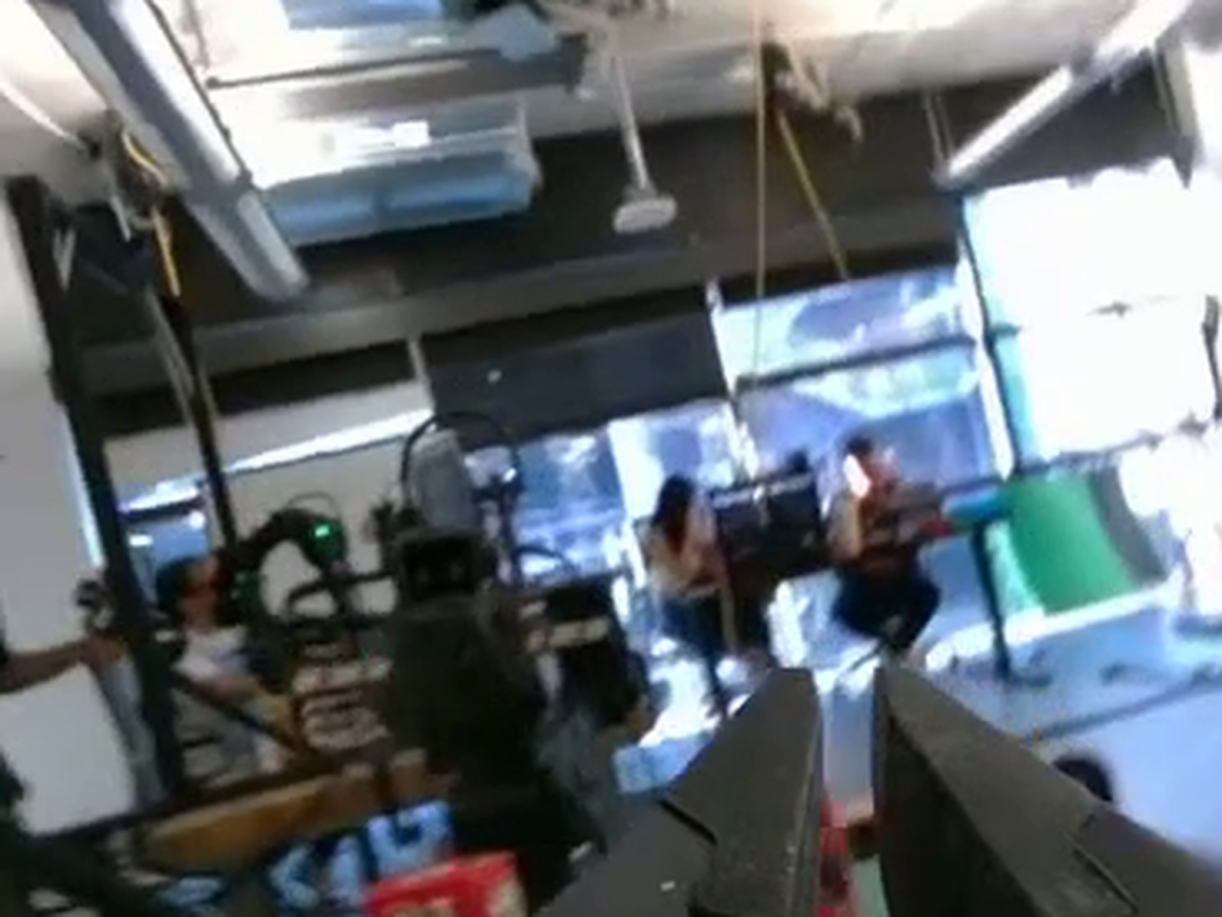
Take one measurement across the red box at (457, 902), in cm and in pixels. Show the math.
True size ≈ 8.6 cm
Opposite edges: (365, 911), (521, 897)
Apparent size = √((521 - 365)² + (911 - 897)²) = 157 px
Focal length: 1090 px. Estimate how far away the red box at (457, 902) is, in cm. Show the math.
Depth = focal length × true size / apparent size = 1090 × 8.6 / 157 = 59.7 cm
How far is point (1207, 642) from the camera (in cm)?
396.7
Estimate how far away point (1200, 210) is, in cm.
474.3
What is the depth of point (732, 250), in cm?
462.4
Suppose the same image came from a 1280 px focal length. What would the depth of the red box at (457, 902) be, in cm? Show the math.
Depth = focal length × true size / apparent size = 1280 × 8.6 / 157 = 70.1 cm
